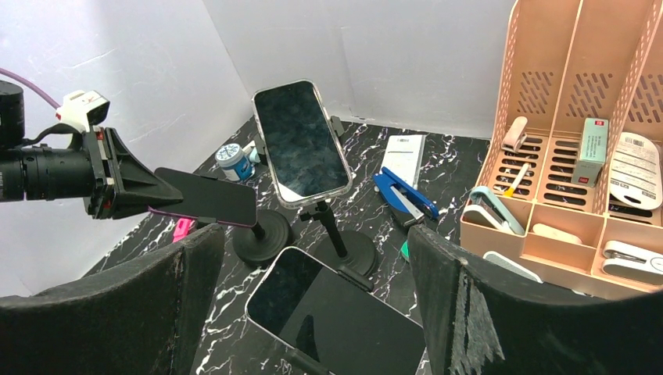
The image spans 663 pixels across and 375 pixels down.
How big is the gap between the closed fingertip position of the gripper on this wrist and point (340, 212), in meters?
0.52

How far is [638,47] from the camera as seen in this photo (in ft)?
1.55

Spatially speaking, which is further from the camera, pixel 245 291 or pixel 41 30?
pixel 41 30

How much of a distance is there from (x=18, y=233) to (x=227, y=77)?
61.7 centimetres

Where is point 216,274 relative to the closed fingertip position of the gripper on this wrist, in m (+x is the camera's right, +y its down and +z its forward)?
(-0.039, 0.016, -0.012)

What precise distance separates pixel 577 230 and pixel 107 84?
3.035ft

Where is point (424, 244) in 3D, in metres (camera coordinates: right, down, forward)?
(0.034, 0.020, 0.123)

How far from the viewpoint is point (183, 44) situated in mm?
861

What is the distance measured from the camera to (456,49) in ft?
2.06

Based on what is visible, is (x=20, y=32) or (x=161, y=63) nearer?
(x=20, y=32)

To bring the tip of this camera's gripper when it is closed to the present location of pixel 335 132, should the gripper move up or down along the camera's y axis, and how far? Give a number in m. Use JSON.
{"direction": "up", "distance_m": 0.079}

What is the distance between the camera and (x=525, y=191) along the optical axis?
0.58 meters

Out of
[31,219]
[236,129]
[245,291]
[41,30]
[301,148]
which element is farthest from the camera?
[236,129]

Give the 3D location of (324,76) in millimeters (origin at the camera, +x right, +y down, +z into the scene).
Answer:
(-18, -284, 835)

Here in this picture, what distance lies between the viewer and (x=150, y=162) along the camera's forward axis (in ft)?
2.84

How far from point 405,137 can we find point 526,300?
0.73 meters

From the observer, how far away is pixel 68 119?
0.40 m

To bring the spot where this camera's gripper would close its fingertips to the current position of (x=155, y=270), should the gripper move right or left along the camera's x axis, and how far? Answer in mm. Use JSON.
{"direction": "left", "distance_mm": 40}

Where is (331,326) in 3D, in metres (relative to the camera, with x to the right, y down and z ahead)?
(0.000, 0.109, 0.274)

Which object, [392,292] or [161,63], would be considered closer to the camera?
[392,292]

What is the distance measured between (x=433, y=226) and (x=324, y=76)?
468mm

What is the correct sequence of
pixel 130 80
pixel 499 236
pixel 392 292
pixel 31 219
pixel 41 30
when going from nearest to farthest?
pixel 499 236 → pixel 392 292 → pixel 41 30 → pixel 31 219 → pixel 130 80

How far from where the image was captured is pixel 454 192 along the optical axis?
0.63m

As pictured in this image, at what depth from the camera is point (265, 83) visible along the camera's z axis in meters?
0.98

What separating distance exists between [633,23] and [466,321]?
0.61 m

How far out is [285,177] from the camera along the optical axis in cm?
33.4

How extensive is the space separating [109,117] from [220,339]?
1.851 ft
